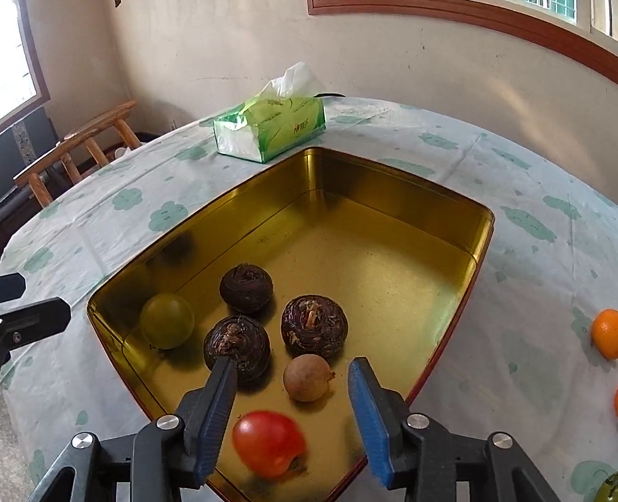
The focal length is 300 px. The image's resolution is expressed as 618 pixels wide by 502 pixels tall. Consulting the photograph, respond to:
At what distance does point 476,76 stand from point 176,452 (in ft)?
2.65

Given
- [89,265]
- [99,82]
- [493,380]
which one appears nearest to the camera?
[493,380]

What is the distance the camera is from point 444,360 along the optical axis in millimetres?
160

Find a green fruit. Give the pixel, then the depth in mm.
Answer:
(167, 320), 161 mm

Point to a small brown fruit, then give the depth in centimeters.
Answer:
(308, 377), 13.9 centimeters

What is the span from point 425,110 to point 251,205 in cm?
44.2

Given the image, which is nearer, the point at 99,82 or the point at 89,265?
the point at 89,265

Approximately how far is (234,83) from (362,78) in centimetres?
65.2

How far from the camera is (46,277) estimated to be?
0.24m

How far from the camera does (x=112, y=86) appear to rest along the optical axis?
193.1cm

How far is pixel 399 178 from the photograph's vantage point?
0.23m

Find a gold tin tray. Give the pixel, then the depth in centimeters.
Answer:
[395,255], 22.7 centimeters

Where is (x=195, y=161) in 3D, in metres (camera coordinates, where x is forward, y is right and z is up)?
(0.384, -0.155, 0.128)

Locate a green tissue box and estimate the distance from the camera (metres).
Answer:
(269,126), 0.337 metres

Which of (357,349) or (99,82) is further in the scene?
(99,82)

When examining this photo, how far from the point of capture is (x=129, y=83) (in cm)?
190.8

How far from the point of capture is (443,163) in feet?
1.13

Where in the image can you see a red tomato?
(268,442)

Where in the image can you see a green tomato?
[614, 496]

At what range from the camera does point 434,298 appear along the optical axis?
0.639ft

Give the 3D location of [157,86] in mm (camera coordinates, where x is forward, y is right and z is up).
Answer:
(1622, -995, 1164)

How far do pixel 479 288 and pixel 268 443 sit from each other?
182 millimetres

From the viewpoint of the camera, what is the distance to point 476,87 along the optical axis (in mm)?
558
